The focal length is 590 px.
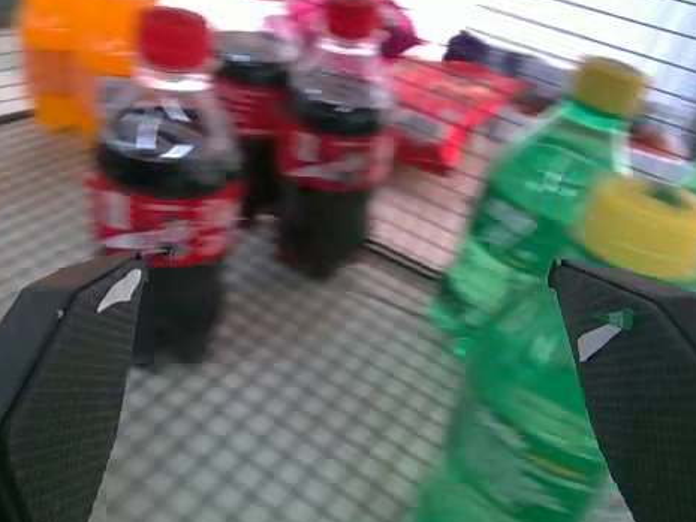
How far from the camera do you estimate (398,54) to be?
0.594m

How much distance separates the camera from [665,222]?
0.148 metres

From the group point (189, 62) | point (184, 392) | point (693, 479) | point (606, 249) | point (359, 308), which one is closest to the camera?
point (693, 479)

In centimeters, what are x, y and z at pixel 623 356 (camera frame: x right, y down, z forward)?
(3.8, 1.3, 8.5)

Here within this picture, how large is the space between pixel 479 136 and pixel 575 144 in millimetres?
327

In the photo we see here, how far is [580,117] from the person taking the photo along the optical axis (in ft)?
0.861

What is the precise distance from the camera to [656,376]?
7.8 centimetres

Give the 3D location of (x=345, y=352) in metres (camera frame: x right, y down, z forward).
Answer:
(-0.002, 0.049, 0.324)

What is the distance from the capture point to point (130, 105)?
22.7 centimetres

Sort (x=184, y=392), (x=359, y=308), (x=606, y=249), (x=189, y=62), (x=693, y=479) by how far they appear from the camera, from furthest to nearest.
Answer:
(x=359, y=308) → (x=184, y=392) → (x=189, y=62) → (x=606, y=249) → (x=693, y=479)

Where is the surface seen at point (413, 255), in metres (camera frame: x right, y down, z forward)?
(0.043, -0.004, 0.399)

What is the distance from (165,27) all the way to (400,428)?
0.207m

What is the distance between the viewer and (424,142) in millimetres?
512

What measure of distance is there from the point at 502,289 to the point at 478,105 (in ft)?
1.033

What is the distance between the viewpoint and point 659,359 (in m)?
0.078

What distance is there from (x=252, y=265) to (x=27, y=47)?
0.231 m

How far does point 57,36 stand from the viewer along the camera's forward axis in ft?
1.273

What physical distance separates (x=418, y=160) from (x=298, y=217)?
0.220m

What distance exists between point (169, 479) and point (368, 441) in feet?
0.302

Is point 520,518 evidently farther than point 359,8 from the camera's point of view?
No

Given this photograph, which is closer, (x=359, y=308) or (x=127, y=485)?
(x=127, y=485)

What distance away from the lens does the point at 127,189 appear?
0.228 m
